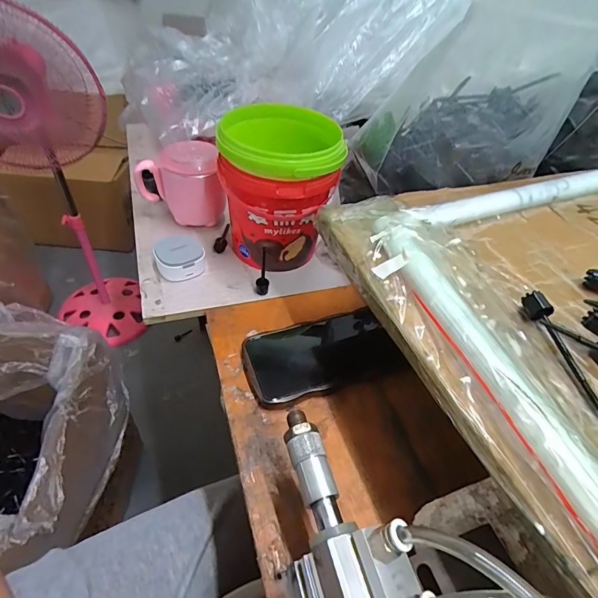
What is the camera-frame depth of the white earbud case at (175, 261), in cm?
46.9
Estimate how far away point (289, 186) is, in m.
0.40
